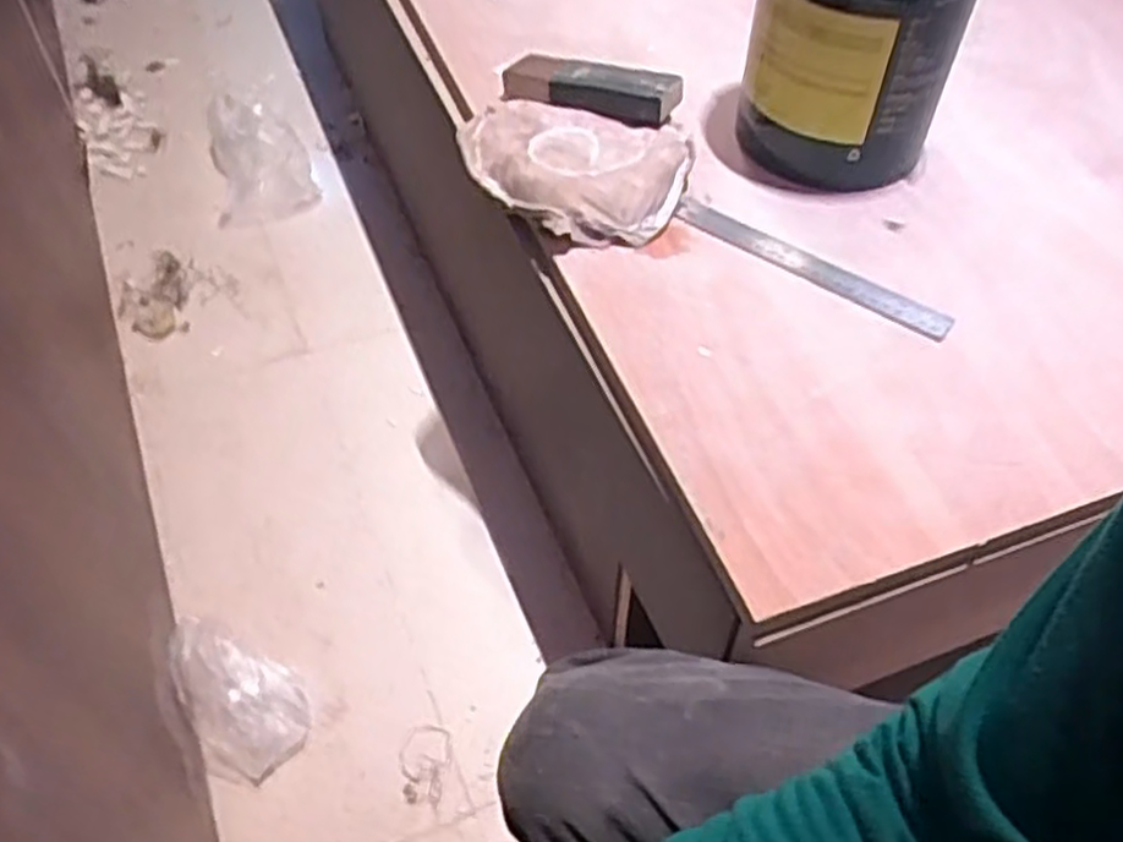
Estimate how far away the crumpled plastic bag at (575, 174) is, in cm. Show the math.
Edge pixels: (456, 135), (691, 174)
Actual size ~ 19.6 cm
Size in pixels = sqrt((691 - 456)**2 + (174 - 135)**2) = 238 px
Focal length ~ 900 px
Depth = focal length * actual size / size in pixels = 900 * 19.6 / 238 = 74.1 cm
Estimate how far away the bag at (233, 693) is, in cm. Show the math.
Edge pixels: (169, 651), (311, 732)
Actual size ~ 14.8 cm
Size in pixels = sqrt((311 - 169)**2 + (732 - 651)**2) = 163 px
Depth = focal length * actual size / size in pixels = 900 * 14.8 / 163 = 81.7 cm
